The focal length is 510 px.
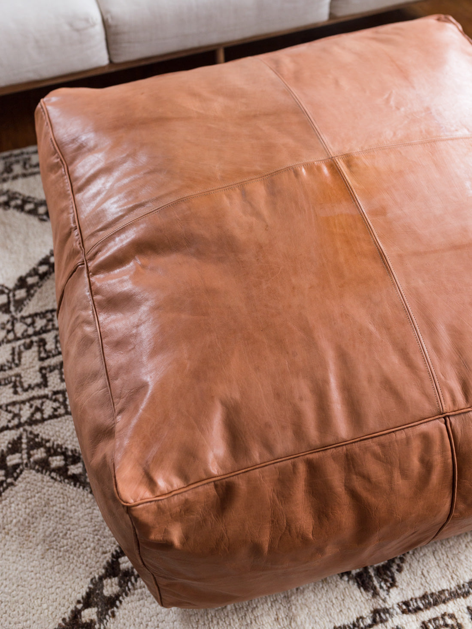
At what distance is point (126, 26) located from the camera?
1467 millimetres

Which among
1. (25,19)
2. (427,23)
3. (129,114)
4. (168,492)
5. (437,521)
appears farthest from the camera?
(25,19)

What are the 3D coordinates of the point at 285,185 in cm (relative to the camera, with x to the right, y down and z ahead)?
(7, -19, 76)

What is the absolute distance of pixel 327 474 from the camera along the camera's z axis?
627mm

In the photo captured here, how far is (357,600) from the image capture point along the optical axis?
2.99 feet

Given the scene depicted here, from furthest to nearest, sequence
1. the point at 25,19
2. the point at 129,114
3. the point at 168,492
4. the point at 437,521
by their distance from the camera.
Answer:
the point at 25,19, the point at 129,114, the point at 437,521, the point at 168,492

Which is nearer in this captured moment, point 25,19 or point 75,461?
point 75,461

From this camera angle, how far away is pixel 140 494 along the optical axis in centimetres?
58

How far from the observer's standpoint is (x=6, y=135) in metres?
1.71

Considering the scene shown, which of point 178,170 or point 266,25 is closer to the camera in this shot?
point 178,170

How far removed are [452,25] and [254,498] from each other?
1022 mm

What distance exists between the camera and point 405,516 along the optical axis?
66cm

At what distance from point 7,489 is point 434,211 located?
96 centimetres

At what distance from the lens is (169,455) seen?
0.60 meters

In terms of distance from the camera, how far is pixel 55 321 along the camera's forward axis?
128 cm

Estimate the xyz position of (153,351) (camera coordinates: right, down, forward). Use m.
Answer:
(-0.11, 0.05, 0.67)

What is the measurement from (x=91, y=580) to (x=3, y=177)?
3.92 feet

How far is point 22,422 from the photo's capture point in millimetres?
1135

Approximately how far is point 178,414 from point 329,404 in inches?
7.3

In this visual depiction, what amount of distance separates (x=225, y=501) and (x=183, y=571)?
118mm

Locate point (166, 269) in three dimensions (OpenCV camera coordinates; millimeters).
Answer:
(-98, -63, 721)

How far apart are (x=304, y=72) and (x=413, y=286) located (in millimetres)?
488

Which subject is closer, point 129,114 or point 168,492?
point 168,492
